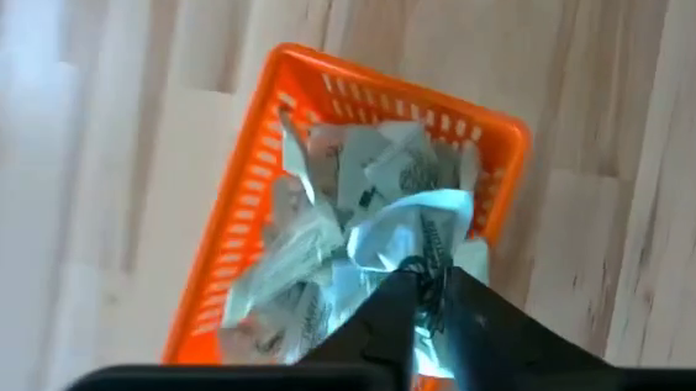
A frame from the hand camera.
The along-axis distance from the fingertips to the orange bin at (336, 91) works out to 3.7 inches.
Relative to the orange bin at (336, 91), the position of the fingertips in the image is lower.
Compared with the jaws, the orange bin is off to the left.
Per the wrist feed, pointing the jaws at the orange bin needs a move up.
